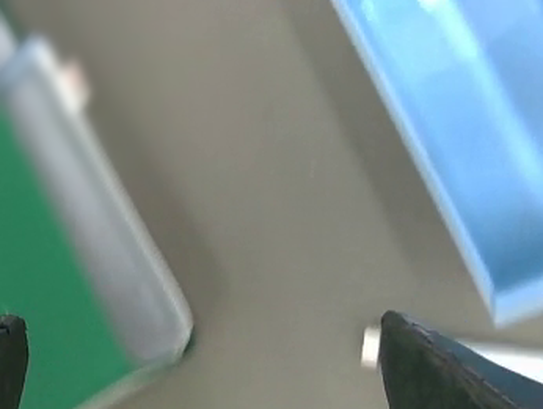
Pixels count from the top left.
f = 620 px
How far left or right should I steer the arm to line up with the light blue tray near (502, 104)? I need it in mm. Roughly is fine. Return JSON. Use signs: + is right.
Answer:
{"right_mm": 142}
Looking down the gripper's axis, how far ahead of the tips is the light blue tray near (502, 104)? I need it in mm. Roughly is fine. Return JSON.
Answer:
{"estimate_mm": 156}
